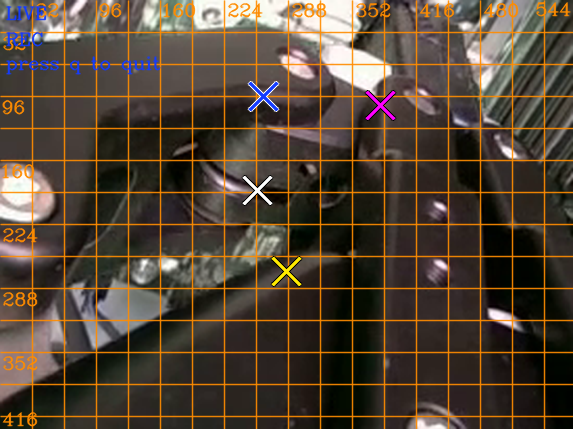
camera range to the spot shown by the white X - 11.6 centimeters.
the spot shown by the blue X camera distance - 10.7 centimeters.
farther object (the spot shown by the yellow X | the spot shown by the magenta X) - The spot shown by the magenta X.
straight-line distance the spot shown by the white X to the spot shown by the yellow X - 2.9 centimeters.
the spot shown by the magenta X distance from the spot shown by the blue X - 2.0 centimeters.
